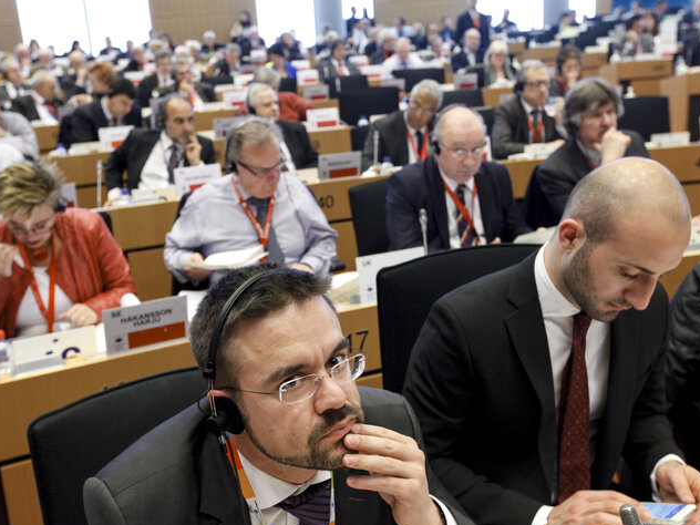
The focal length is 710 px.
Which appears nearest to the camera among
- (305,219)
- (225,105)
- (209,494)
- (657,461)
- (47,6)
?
(209,494)

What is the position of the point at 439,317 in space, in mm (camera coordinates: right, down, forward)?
(198, 122, 1592)

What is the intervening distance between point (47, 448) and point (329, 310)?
1.91 feet

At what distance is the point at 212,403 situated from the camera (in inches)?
42.4

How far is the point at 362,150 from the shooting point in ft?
20.0

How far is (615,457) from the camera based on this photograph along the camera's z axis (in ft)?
5.44

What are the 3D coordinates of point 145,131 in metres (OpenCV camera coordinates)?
(-1.45, -0.93, 5.02)

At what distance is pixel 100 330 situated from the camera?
2436mm

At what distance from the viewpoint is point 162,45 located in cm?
1204

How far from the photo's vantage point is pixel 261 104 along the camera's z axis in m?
5.63

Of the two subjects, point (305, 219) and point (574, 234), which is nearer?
point (574, 234)

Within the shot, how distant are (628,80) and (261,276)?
9434 millimetres

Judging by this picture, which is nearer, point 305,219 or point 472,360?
point 472,360

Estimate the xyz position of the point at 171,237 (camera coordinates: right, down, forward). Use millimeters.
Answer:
(-818, -114, 3243)

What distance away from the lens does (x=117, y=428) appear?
1.34 metres

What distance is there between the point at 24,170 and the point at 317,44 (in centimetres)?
1359

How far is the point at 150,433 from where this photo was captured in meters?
1.16

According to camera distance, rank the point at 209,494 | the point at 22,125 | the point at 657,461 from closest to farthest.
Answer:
the point at 209,494 < the point at 657,461 < the point at 22,125

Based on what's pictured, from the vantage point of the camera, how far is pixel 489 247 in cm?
208

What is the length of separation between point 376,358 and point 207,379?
5.31 feet

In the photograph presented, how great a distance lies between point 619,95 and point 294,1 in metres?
15.2

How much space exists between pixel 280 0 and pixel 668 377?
17083mm

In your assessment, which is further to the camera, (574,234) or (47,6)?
(47,6)
